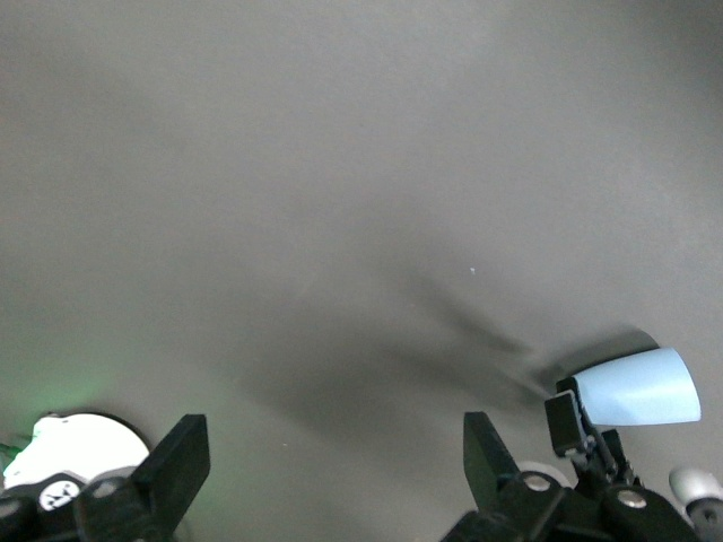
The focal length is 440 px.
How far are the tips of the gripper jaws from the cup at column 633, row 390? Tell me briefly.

roughly 414 mm

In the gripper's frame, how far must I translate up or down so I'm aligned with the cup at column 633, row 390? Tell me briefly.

It's 82 mm down.

